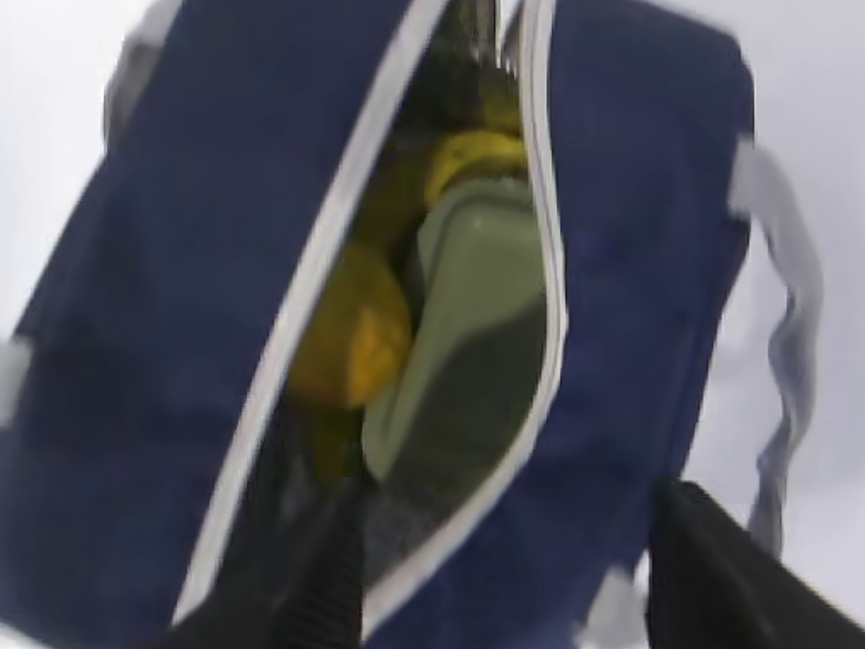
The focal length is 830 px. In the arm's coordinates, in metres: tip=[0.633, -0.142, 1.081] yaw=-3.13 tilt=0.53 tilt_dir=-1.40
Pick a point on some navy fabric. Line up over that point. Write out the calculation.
Navy fabric: pixel (148, 322)
Where the gripper would land: (527, 499)
Gap right in the picture ≈ -0.090 m
Gap up in the picture ≈ 0.044 m
Picture right, in the arm's axes = (cos(yaw), sin(yaw)) = (cos(-3.13), sin(-3.13)) = (-1.000, -0.012)
Picture up, in the arm's axes = (-sin(yaw), cos(yaw)) = (0.012, -1.000)
Move = gap right * picture right + gap up * picture up = -0.090 * (-1.000, -0.012) + 0.044 * (0.012, -1.000) = (0.091, -0.043) m
New position = tip + move = (0.633, -0.142) + (0.091, -0.043) = (0.724, -0.185) m
Length of the move = sqrt(0.091^2 + (-0.043)^2) = 0.101 m
Lined up already (within 0.02 m)? 0.101 >= 0.02, so no
